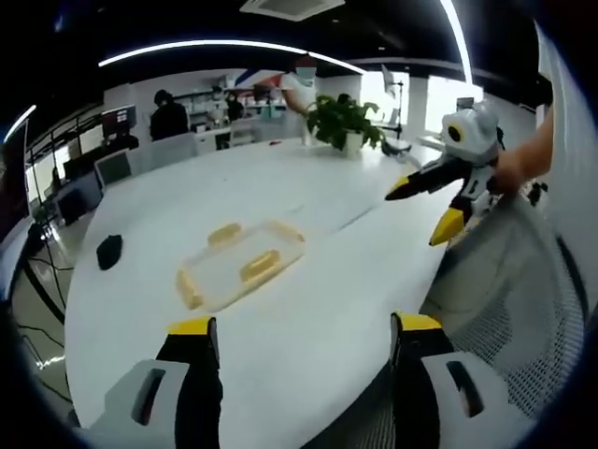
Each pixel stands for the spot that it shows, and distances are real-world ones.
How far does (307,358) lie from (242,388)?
7.2cm

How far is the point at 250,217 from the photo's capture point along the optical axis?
1.273ft

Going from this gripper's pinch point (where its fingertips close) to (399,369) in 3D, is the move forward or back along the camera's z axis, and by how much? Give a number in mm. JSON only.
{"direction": "back", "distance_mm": 65}

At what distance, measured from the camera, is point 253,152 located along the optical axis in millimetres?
946

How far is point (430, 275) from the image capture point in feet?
0.825

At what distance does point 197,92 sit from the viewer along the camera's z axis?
11.266ft

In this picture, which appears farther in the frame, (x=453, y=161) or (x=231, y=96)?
(x=231, y=96)

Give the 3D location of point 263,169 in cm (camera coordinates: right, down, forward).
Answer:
(-14.1, -19.4, 66.5)

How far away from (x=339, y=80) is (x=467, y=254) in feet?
22.091

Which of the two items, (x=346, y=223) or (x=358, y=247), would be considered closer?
(x=358, y=247)

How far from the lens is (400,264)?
27.7 centimetres

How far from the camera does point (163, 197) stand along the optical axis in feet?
1.595

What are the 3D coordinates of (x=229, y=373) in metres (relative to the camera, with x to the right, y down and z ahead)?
(-0.073, 0.144, 0.143)

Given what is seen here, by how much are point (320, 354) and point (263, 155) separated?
85.0cm

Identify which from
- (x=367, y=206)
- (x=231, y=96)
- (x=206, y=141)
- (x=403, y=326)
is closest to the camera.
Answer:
(x=403, y=326)

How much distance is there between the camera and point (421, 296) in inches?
8.75

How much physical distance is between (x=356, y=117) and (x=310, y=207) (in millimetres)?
566

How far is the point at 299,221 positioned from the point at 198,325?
0.310 m

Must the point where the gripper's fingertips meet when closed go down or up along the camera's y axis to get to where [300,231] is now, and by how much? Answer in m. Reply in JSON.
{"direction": "up", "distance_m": 0.040}

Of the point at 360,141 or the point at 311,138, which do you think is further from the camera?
the point at 311,138

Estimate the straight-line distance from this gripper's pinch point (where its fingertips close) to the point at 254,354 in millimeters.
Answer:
101

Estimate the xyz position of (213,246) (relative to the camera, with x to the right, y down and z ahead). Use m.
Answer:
(-0.142, 0.033, 0.288)

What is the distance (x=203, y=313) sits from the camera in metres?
0.199

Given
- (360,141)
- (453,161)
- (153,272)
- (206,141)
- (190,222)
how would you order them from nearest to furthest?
(453,161)
(153,272)
(190,222)
(360,141)
(206,141)

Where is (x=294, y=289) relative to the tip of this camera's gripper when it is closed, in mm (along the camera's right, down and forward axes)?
(-9, 30, 117)

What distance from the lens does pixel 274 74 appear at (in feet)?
13.386

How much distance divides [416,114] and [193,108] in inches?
223.73
